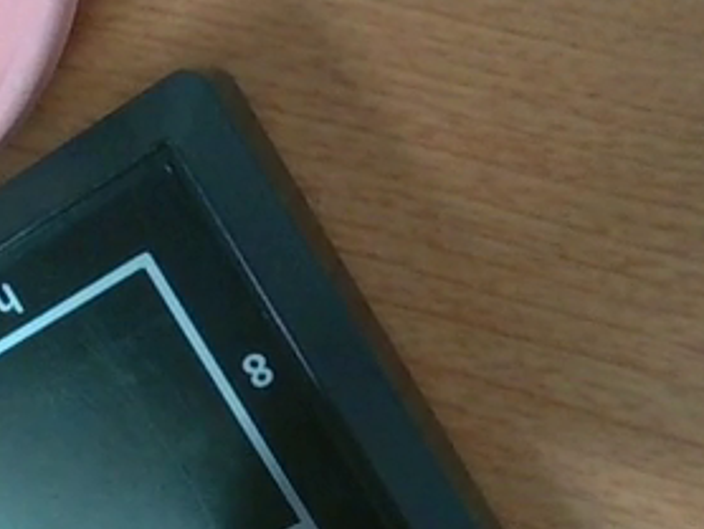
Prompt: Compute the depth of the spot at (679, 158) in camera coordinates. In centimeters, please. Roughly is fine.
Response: 11 centimeters

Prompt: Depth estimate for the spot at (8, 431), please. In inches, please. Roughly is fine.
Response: 4 inches

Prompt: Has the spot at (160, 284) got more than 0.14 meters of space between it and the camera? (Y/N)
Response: N

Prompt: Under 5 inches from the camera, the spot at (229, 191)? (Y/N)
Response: Y

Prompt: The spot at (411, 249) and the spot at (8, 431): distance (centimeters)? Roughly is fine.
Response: 5 centimeters

